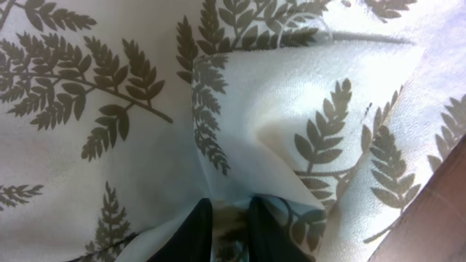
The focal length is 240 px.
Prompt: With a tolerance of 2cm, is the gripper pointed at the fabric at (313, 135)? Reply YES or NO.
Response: NO

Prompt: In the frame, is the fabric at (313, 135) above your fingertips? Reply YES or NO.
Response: YES

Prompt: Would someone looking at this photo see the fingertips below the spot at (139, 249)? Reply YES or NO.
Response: NO

